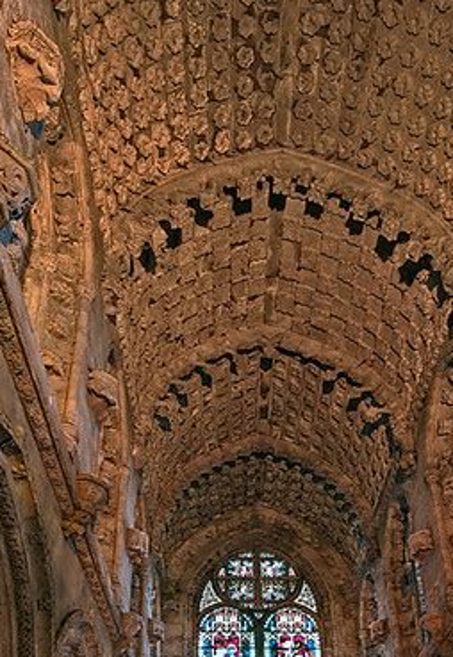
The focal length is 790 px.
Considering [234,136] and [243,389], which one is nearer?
[234,136]

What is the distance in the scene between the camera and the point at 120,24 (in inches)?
418

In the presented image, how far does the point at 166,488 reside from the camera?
58.0 feet

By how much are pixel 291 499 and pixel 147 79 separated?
502 inches

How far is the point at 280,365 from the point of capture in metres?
16.7

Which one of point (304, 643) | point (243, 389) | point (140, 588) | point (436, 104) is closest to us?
point (436, 104)

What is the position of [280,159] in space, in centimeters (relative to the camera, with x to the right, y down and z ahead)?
(89, -272, 1317)

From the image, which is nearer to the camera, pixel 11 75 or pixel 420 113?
pixel 11 75

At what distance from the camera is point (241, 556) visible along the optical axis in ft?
73.7

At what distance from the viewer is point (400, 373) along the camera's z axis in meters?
14.4

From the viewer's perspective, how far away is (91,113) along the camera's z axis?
1067cm

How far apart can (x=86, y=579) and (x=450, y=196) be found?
7562 millimetres

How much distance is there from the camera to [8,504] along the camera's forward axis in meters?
6.55

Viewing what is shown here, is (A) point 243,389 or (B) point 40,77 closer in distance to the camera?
(B) point 40,77

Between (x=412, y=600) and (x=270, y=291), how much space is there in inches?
260

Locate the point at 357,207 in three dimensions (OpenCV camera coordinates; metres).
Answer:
(2.13, -1.95, 13.02)

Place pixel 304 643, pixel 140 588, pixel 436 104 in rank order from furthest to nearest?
pixel 304 643, pixel 140 588, pixel 436 104

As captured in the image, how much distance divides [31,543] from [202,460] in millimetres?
11381

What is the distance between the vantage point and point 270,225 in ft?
46.0

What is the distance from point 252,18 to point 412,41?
2.24 metres

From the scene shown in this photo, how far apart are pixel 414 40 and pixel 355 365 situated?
6.22 meters

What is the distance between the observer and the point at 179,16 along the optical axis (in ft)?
36.4

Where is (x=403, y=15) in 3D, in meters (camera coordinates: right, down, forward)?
(2.41, -4.22, 11.12)
